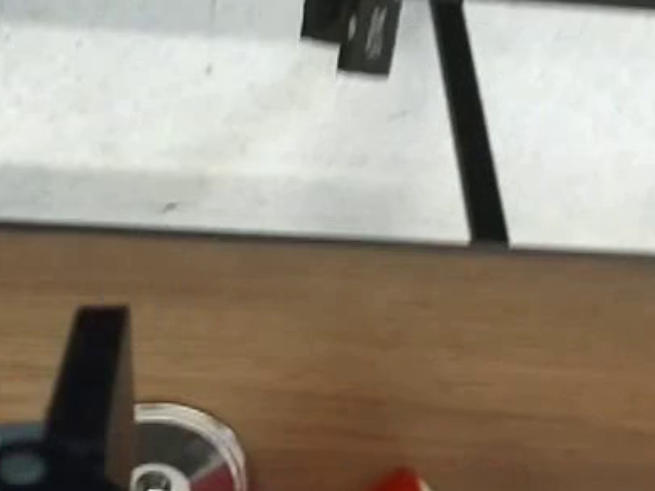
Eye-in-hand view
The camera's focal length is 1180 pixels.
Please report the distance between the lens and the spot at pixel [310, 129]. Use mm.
It's roughly 1240 mm from the lens.
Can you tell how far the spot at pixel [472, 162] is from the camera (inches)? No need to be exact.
Estimated at 42 in.
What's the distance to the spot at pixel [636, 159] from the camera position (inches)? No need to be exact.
The depth is 53 in.
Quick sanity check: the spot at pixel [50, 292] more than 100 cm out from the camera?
no
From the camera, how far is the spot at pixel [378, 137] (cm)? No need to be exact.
125 cm.
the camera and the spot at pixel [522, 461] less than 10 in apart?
no
